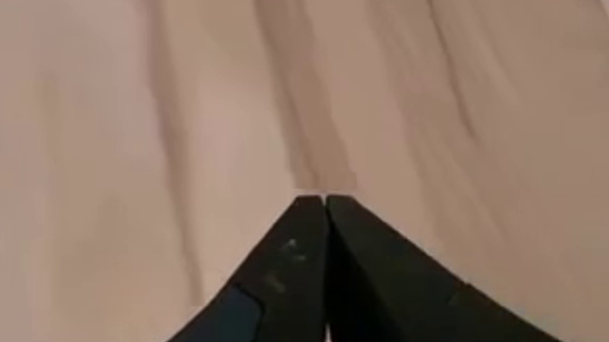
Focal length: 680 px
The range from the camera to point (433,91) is 272 mm.
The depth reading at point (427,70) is 275 mm.
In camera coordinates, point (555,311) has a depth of 249 mm.
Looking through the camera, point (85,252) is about 256 mm away.
